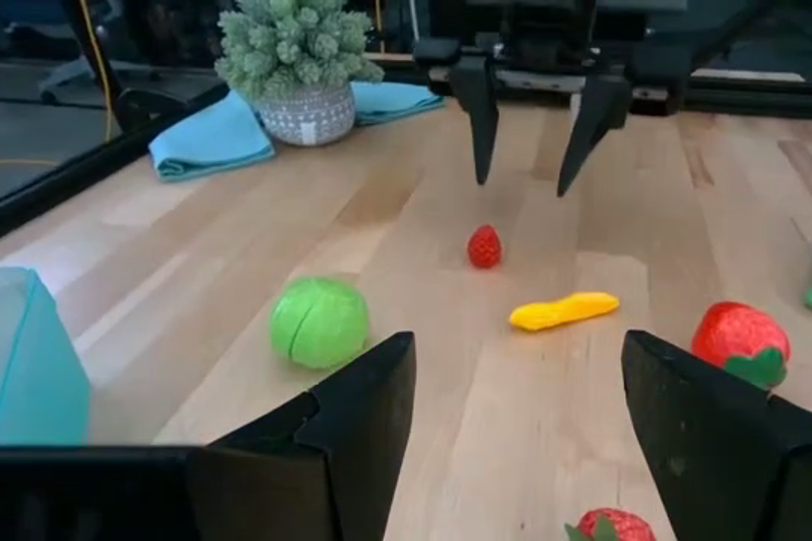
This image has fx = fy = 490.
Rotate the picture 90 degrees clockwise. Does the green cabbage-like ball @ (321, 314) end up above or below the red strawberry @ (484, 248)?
above
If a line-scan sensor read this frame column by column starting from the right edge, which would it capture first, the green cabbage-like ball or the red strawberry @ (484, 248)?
the red strawberry
